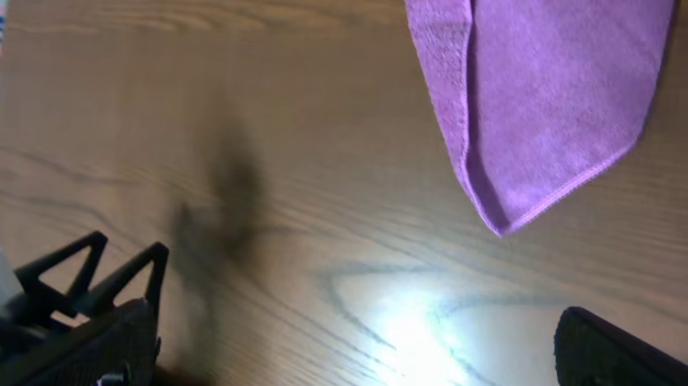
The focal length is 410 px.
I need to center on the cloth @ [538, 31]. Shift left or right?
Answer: Right.
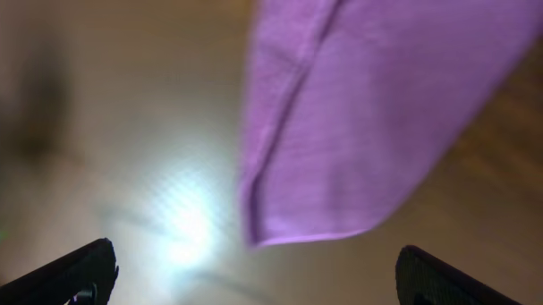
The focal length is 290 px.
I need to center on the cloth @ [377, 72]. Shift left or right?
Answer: Right.
